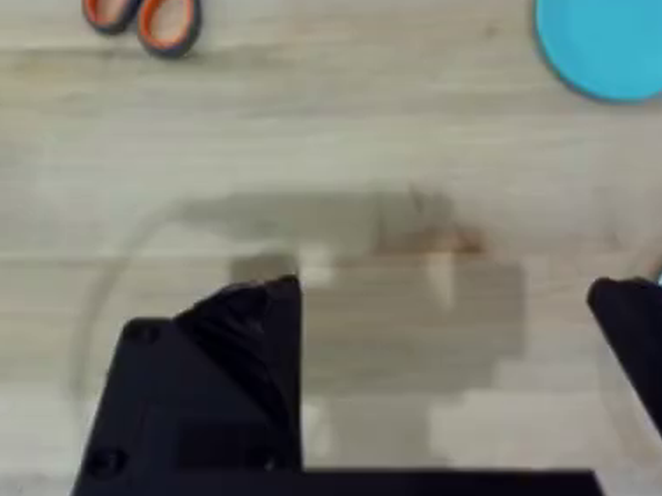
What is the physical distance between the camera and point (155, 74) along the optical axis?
0.421 m

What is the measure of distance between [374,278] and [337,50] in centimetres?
15.4

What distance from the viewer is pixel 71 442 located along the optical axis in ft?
1.356

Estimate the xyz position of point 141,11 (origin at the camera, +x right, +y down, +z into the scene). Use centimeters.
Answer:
(-12.3, -15.3, 40.9)

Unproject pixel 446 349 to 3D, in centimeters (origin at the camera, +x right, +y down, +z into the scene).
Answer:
(7.6, 6.7, 42.7)

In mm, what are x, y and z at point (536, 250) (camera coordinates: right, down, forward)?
(135, 2, 431)

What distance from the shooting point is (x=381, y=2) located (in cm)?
42.9

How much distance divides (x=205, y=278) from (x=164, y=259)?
30 millimetres

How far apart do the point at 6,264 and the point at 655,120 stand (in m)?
0.441

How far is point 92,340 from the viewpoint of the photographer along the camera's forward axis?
1.363 ft

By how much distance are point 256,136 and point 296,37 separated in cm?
7.1

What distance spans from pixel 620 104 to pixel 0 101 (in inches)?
16.21

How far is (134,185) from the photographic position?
419 mm

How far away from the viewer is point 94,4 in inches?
16.13

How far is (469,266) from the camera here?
429 millimetres

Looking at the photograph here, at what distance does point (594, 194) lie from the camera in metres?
0.434

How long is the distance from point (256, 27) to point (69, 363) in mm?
254

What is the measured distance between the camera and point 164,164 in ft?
1.379
